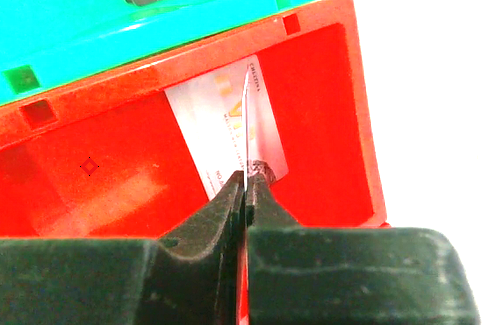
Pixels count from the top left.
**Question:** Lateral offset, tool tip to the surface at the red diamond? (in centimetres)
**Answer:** 8.4 cm left

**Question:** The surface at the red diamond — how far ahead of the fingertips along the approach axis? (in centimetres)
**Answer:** 1.6 cm

